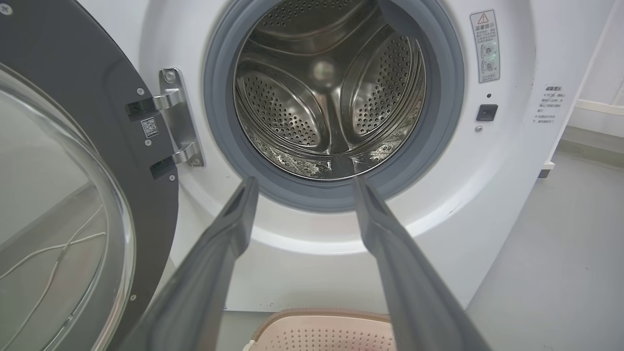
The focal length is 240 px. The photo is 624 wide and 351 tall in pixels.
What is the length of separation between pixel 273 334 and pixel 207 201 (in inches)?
10.44

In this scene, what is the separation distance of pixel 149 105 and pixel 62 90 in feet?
0.273

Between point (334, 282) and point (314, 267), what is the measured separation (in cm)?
6.0

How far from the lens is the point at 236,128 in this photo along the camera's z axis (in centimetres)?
37.2

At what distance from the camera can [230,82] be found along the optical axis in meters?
0.321

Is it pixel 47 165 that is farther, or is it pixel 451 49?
pixel 451 49

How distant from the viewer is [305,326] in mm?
435

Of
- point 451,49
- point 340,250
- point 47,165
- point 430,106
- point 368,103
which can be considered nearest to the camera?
point 47,165

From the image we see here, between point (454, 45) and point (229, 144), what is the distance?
316mm

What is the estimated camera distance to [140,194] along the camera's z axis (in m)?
0.279

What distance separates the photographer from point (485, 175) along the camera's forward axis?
345 millimetres

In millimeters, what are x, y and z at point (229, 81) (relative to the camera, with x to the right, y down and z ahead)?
(-107, -117, 319)

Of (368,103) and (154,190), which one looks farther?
(368,103)

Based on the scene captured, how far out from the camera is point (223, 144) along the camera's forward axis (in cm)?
35.3

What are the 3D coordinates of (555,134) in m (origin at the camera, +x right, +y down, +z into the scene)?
(0.324, -0.046, 0.305)

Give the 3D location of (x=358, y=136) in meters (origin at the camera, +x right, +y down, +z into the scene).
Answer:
(0.151, -0.103, 0.765)

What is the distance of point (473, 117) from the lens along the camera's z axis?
0.318 m

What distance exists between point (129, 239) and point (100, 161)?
71 millimetres

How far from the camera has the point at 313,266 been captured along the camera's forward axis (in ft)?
1.482

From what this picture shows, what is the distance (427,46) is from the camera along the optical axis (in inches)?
11.55

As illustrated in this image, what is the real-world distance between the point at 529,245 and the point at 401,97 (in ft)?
1.967

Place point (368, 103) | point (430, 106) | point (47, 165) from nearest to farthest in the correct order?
point (47, 165)
point (430, 106)
point (368, 103)

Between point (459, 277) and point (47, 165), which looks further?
point (459, 277)
